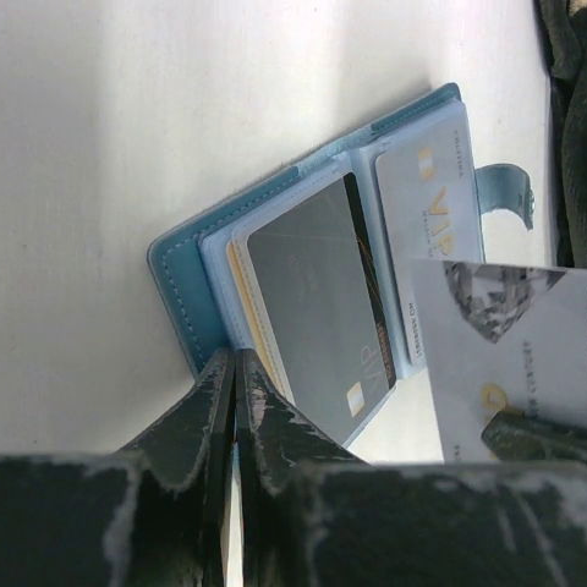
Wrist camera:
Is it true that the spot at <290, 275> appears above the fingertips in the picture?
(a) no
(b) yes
(b) yes
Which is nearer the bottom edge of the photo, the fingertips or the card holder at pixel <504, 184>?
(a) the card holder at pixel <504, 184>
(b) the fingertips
(b) the fingertips
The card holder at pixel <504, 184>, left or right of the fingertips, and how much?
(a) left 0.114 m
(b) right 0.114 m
(b) right 0.114 m
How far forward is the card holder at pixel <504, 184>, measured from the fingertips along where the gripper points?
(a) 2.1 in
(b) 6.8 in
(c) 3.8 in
(c) 3.8 in
